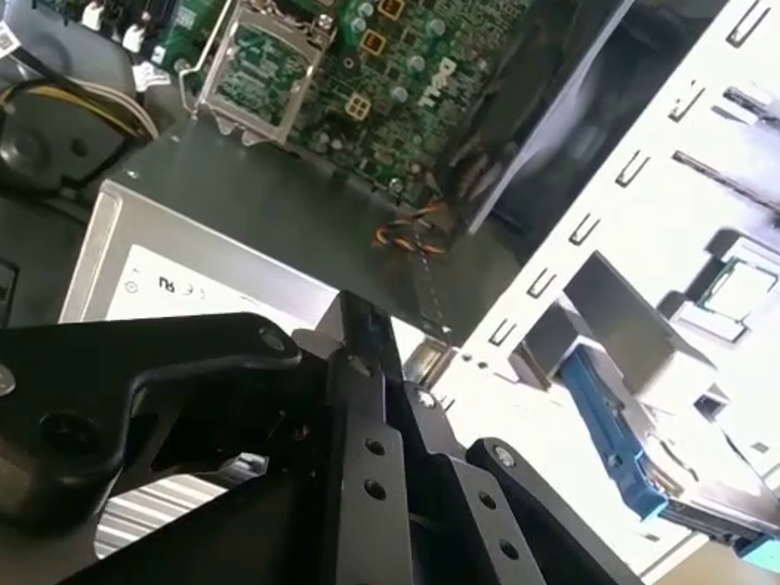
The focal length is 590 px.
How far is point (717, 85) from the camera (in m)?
0.17
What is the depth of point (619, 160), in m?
0.18
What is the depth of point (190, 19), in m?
0.29
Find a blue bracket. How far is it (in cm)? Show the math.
Position in the image: (620, 449)
Endpoints: (593, 443), (628, 426)
Span in pixels = sqrt((628 - 593)^2 + (443 - 426)^2) = 39 px
Actual span: about 2.0 cm
Distance = focal length * actual span / span in pixels = 590 * 2.0 / 39 = 30.3 cm
